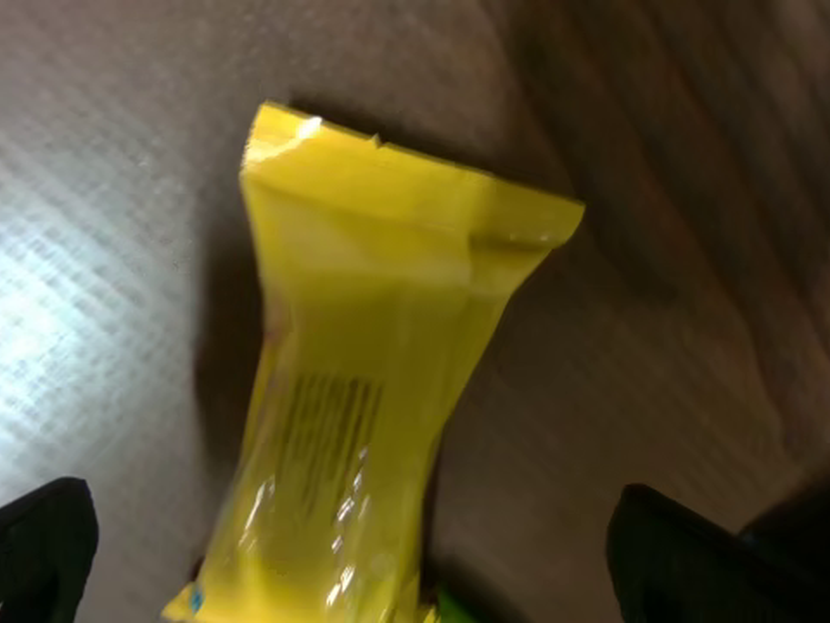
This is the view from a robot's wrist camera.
Input: tcp to the yellow snack packet along the approach axis, how far
Answer in cm. Round it. Spell it out.
Output: Three centimetres
Input: Give the vertical distance between the gripper's pointing direction and the yellow snack packet in the hand-mounted camera view. Answer in cm. Round it. Spell it out.
Output: Up: four centimetres
Input: To get my fingers lined up with the yellow snack packet, which way and how far do I move sideways? Answer in cm. Round it. Spell it out.
Output: Right: one centimetre
